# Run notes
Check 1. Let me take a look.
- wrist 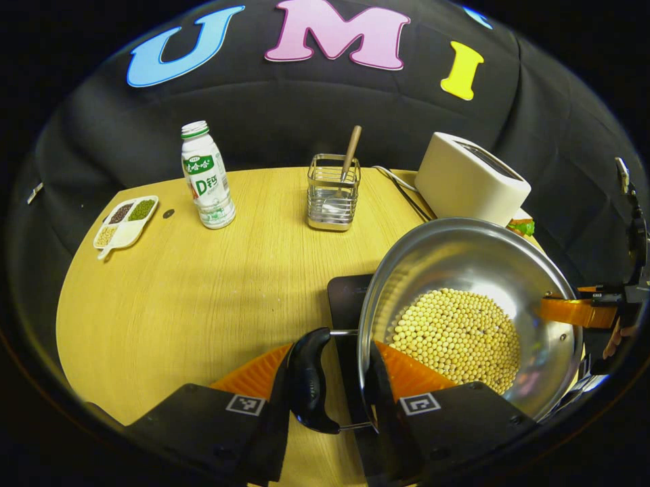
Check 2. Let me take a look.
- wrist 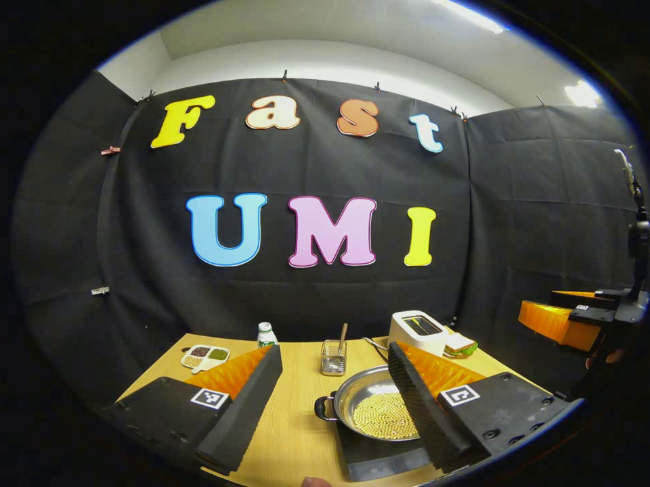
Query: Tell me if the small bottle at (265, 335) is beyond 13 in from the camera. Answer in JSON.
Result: {"answer": true}
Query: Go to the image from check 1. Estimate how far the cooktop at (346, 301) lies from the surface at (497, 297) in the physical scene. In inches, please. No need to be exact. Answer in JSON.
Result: {"answer_in": 8}
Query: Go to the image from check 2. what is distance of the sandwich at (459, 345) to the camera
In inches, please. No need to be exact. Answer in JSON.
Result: {"answer_in": 21}
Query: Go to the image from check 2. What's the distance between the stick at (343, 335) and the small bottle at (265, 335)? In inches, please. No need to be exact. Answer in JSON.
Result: {"answer_in": 10}
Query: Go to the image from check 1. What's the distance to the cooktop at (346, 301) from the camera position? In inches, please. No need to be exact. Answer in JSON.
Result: {"answer_in": 8}
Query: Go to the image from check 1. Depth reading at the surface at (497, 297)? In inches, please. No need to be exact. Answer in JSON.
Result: {"answer_in": 8}
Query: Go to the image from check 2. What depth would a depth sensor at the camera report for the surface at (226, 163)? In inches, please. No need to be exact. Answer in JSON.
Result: {"answer_in": 32}
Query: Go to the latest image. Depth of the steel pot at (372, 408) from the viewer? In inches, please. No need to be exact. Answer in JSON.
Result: {"answer_in": 13}
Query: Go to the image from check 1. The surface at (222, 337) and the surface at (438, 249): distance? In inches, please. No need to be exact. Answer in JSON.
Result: {"answer_in": 10}
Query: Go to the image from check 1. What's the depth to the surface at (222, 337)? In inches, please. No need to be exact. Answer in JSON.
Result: {"answer_in": 9}
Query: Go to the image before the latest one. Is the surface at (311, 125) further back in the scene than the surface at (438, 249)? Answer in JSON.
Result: {"answer": true}
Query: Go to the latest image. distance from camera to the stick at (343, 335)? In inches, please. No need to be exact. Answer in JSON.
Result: {"answer_in": 25}
